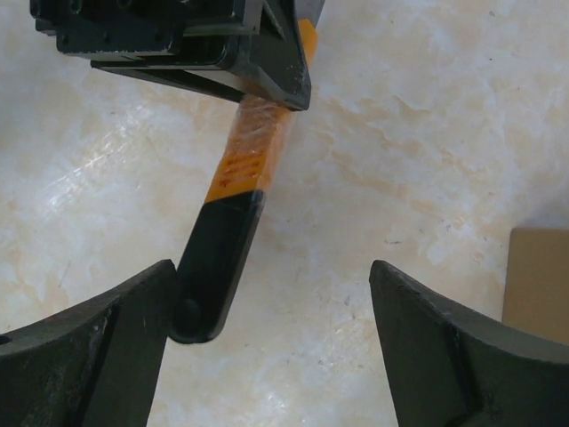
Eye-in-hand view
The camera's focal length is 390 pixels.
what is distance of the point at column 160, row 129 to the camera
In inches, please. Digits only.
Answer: 10
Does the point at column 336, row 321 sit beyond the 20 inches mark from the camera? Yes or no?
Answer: No.
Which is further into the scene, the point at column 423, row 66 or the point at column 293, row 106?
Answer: point at column 423, row 66
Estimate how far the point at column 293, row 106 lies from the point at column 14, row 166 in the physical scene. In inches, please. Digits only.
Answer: 8
